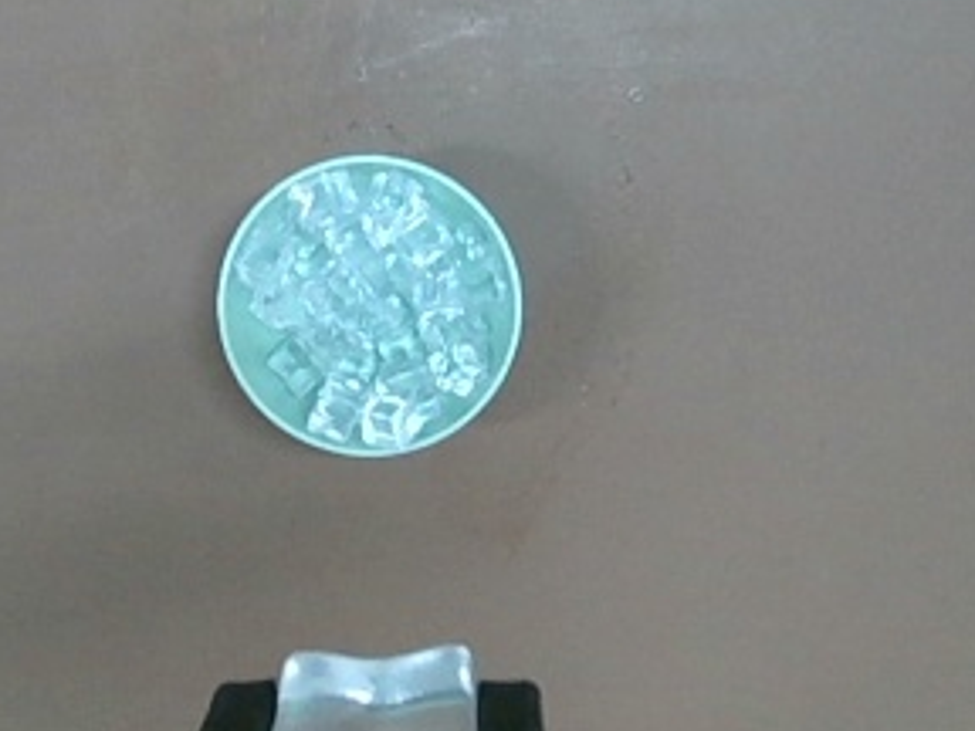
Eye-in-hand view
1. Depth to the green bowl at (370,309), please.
About 59.4 centimeters from the camera.
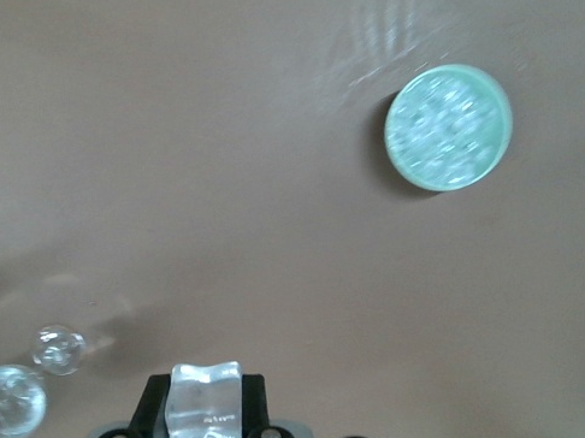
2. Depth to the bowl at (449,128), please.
About 52.6 centimeters from the camera.
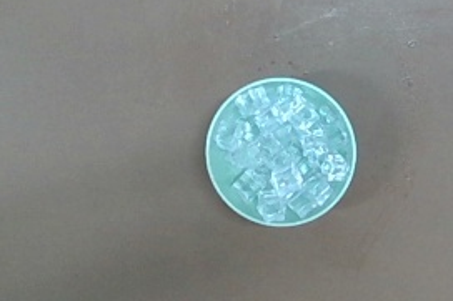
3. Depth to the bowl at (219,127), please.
About 57.7 centimeters from the camera.
